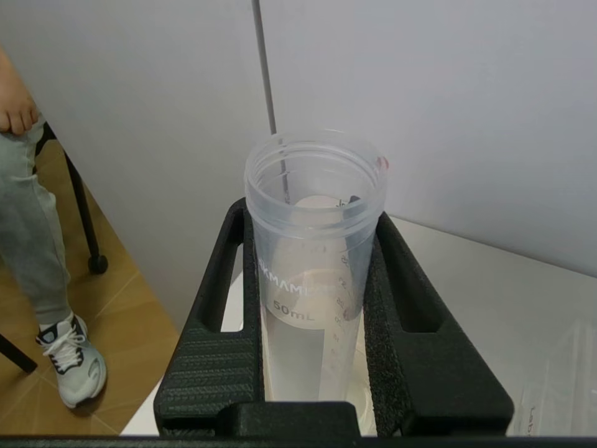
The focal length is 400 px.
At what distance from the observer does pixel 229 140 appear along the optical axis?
0.397m

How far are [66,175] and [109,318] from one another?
2.749 ft

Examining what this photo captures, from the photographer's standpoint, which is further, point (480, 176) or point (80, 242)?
point (80, 242)

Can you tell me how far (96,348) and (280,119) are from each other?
111.6 cm

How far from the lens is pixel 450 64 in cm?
24.7

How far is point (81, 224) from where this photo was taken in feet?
5.003

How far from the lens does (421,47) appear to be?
0.248 m

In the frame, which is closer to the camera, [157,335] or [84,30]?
[84,30]

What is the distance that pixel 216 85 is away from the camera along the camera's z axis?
0.351 meters

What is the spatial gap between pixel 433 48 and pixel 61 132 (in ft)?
1.888

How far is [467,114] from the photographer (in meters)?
0.264

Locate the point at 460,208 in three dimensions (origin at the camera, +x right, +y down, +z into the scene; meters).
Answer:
(0.124, -0.012, 0.318)

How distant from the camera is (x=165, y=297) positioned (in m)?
0.970

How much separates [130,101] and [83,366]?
0.896 meters

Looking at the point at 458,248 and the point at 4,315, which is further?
the point at 4,315

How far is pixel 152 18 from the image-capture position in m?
0.333

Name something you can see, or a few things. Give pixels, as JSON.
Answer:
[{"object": "clear plastic tube", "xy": [312, 262]}]

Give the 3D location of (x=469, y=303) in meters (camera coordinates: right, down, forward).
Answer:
(0.119, 0.056, 0.290)
